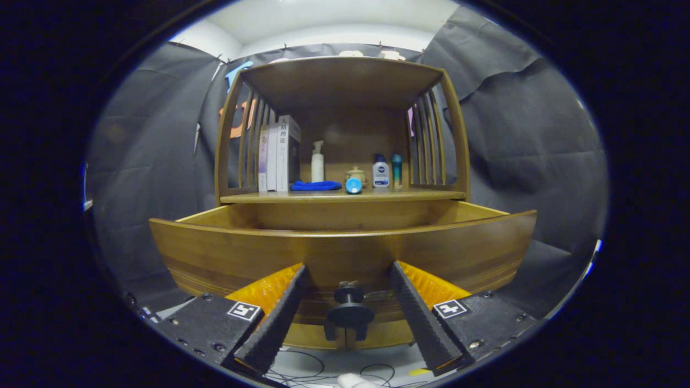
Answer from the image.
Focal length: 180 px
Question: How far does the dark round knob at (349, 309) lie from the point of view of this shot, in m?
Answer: 0.100

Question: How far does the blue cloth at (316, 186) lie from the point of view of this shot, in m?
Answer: 0.518

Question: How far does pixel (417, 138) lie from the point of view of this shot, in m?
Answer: 0.547

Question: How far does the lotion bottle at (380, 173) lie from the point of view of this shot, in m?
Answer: 0.624

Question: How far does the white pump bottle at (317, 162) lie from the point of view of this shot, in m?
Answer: 0.617

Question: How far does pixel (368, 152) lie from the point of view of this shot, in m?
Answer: 0.660

